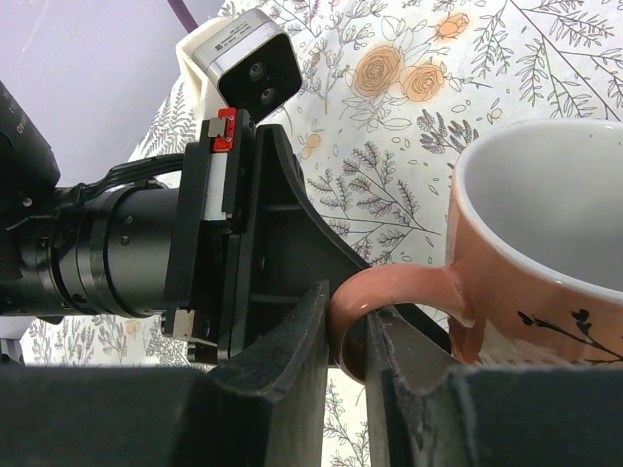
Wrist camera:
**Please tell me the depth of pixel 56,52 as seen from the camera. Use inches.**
17.7

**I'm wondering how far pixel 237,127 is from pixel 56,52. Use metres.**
0.379

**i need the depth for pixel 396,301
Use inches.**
4.6

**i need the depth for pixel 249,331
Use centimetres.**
15.9

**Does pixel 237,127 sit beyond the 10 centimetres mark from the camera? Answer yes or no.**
Yes

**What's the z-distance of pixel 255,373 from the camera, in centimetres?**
7.4

